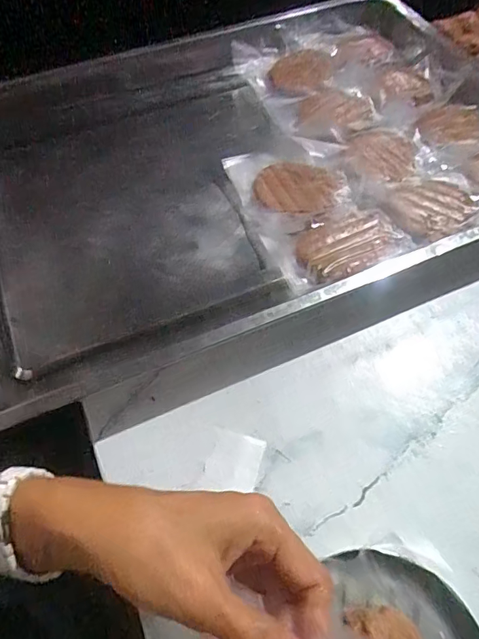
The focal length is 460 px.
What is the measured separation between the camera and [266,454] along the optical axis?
321mm

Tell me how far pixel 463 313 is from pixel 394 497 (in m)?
0.162

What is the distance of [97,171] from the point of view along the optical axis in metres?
0.480

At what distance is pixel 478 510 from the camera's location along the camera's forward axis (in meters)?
0.296

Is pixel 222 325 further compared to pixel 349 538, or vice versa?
pixel 222 325

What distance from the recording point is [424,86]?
1.624 feet

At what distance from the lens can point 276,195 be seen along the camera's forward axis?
42.1 centimetres

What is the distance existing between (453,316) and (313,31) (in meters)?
0.396

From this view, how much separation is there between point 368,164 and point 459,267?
133mm

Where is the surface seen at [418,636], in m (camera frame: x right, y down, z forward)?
(0.102, 0.180, 0.260)

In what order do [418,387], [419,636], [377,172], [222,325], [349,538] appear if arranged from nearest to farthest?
[419,636] < [349,538] < [418,387] < [222,325] < [377,172]

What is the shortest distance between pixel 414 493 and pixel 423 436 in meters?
0.040

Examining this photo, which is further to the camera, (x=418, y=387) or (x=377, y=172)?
(x=377, y=172)

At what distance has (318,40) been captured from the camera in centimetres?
55.3

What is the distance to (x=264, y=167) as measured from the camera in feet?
1.443

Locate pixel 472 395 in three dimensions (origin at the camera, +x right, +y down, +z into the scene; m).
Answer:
(0.170, 0.055, 0.333)

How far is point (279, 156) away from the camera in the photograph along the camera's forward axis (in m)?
0.439

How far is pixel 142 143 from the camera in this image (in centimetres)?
50.7

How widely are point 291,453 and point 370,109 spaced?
1.203 ft

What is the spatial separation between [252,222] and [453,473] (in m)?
0.259

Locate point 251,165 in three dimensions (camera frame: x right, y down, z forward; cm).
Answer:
(1.2, -14.9, 44.3)

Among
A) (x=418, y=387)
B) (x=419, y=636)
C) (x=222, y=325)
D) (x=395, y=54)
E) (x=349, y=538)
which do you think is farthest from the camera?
(x=395, y=54)

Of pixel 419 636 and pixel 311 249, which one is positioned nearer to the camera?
pixel 419 636
